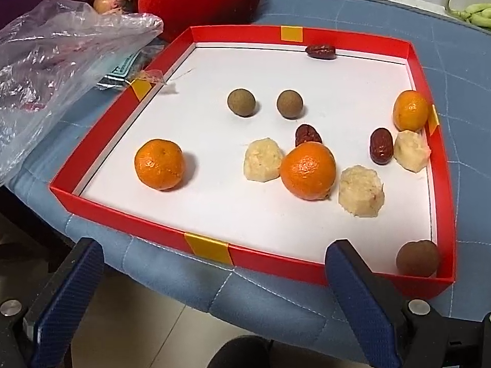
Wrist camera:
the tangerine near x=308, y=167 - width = 3.3 centimeters
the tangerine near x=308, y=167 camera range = 17.6 centimeters
